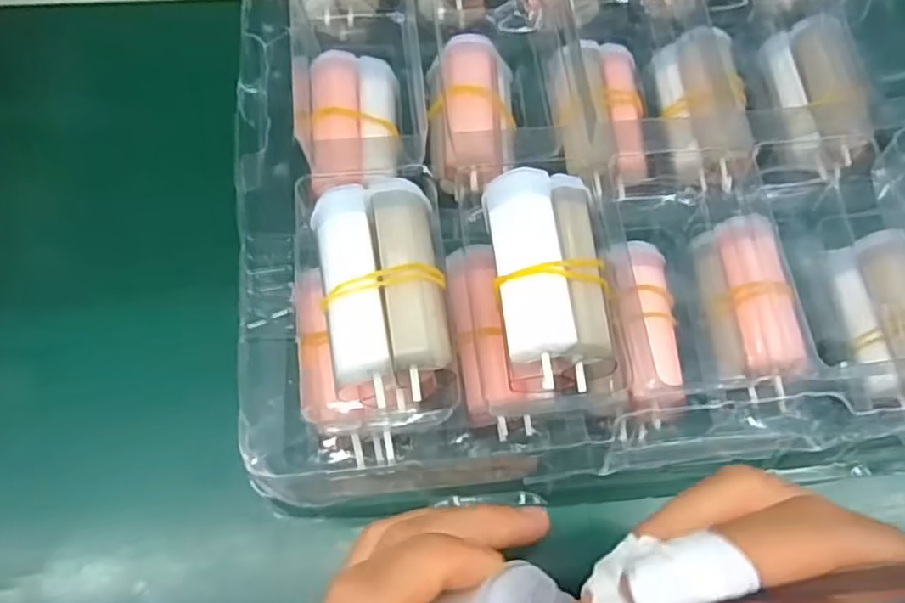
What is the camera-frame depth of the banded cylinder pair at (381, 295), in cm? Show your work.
Edge pixels: (372, 179), (403, 374)
Actual size across the view ≈ 6.1 cm
Size in pixels = sqrt((403 - 372)^2 + (374 - 179)^2) = 197 px
Focal length ≈ 670 px
Distance from the camera = focal length * actual size / size in pixels = 670 * 6.1 / 197 = 20.7 cm
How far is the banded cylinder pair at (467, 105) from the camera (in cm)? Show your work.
Edge pixels: (469, 33), (474, 192)
Actual size across the view ≈ 6.6 cm
Size in pixels = sqrt((474 - 469)^2 + (192 - 33)^2) = 159 px
Distance from the camera = focal length * actual size / size in pixels = 670 * 6.6 / 159 = 27.8 cm
